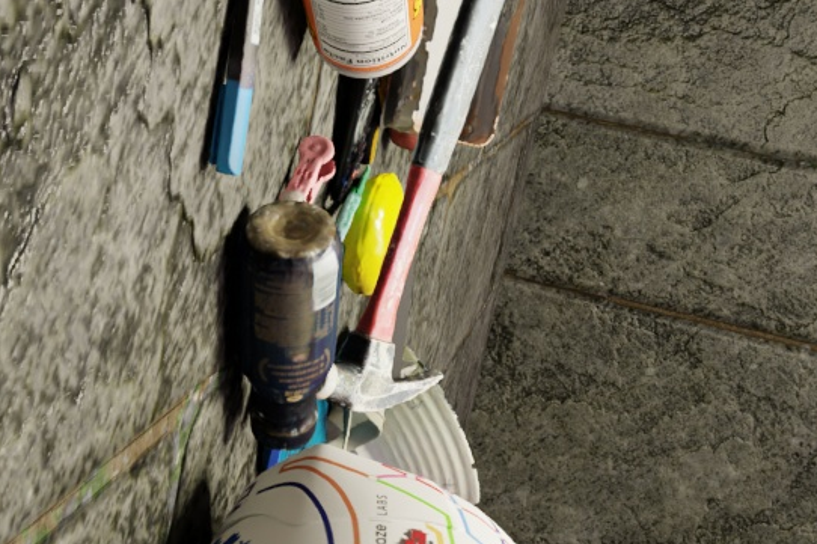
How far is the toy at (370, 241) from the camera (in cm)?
102.0
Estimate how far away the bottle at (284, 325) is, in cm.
76.7
